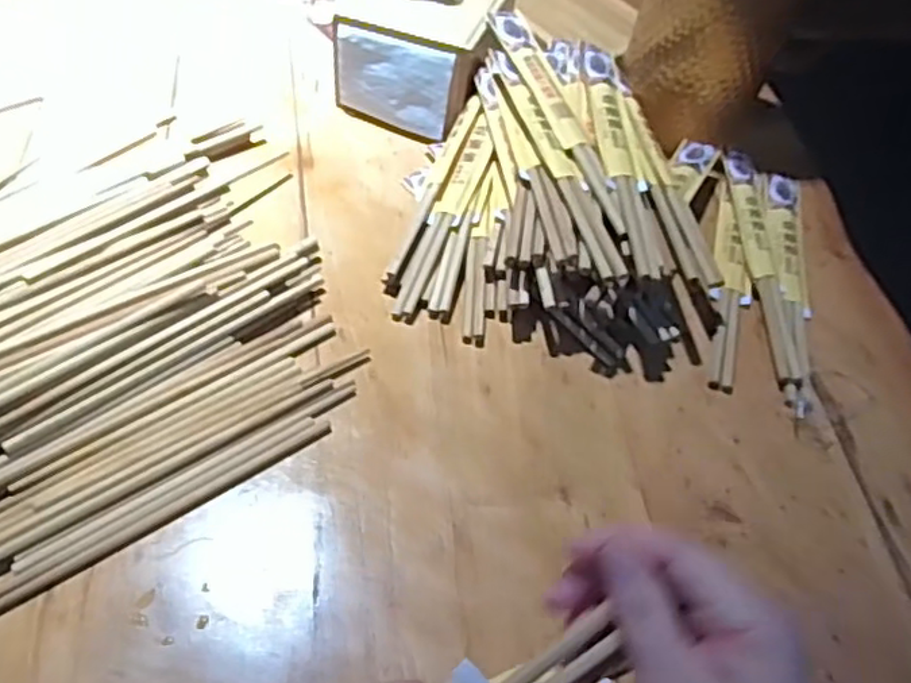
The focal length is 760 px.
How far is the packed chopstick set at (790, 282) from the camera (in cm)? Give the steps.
Edges: (779, 176), (811, 410)
Physical span ≈ 17.8 cm
Apparent span = √((811 - 779)² + (410 - 176)²) = 236 px
Depth = focal length · physical span / apparent span = 760 · 17.8 / 236 = 57.3 cm
